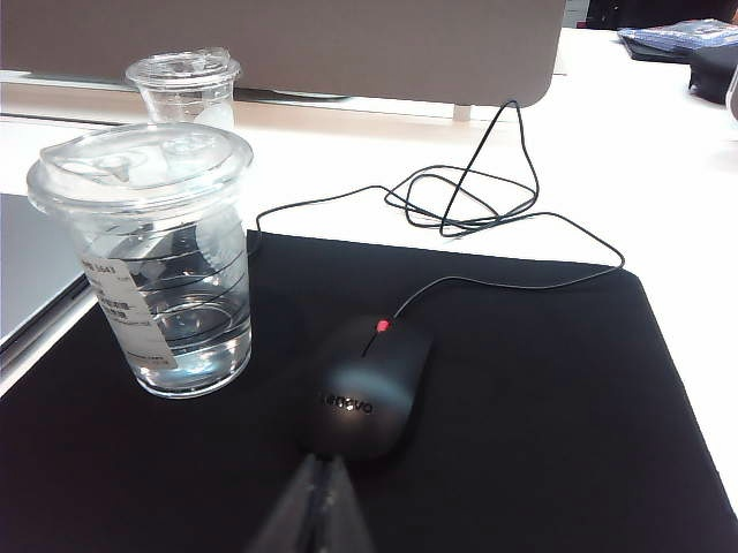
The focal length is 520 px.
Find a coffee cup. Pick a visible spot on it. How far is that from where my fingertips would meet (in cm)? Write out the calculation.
Where the fingertips would meet: at (326, 478), depth ≈ 9.6 cm
Coffee cup: at (163, 255), depth ≈ 23.1 cm
Forward = object depth - fingertip depth = 23.1 - 9.6 = 13.5 cm
Right of the fingertips ≈ -8.4 cm
Down from the fingertips ≈ -4.6 cm
Straight-line distance = √(forward² + right² + down²) = √(13.5² + (-8.4)² + (-4.6)²) = 16.6 cm
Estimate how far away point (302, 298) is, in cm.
35.9
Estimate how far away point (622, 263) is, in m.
0.405
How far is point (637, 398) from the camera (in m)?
0.292
